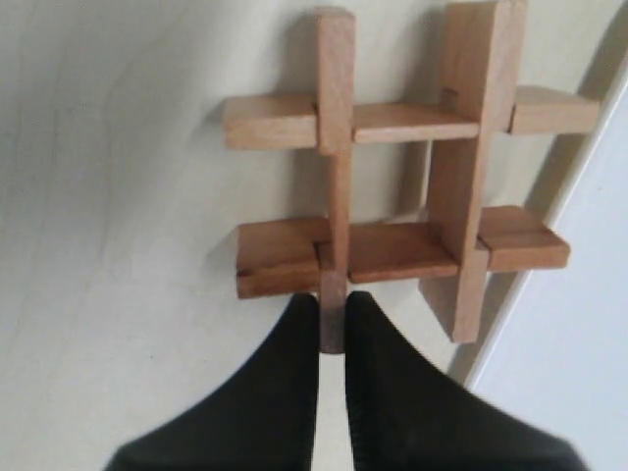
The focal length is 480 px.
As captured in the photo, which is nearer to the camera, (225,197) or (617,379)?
(225,197)

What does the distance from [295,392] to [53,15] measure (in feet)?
0.284

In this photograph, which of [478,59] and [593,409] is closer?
[478,59]

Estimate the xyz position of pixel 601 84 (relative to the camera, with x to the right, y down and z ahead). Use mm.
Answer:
(79, -36, 133)

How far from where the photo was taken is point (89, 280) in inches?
4.72

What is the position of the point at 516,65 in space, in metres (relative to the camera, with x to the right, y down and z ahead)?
(0.041, -0.030, 0.097)

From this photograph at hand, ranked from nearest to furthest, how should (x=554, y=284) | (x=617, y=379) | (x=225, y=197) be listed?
(x=225, y=197) → (x=554, y=284) → (x=617, y=379)

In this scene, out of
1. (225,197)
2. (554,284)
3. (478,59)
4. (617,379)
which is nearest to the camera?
(478,59)

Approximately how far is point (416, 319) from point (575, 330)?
0.197ft

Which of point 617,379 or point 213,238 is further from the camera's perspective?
point 617,379

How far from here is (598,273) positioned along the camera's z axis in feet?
0.521

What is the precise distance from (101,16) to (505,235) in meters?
0.103

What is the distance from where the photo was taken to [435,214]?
0.407 ft

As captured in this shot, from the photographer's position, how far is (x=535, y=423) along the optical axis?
18.0 cm

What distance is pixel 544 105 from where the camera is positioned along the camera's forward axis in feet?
0.333

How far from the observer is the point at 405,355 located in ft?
0.278

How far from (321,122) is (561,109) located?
5.1 cm

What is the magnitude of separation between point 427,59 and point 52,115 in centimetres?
8.7

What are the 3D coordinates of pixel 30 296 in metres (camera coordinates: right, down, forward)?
(-0.068, 0.019, 0.118)

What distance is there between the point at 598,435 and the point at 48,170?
0.214 meters

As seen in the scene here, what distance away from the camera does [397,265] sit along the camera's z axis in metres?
0.114

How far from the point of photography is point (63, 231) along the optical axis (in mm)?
114

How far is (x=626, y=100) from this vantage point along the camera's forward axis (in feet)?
0.445
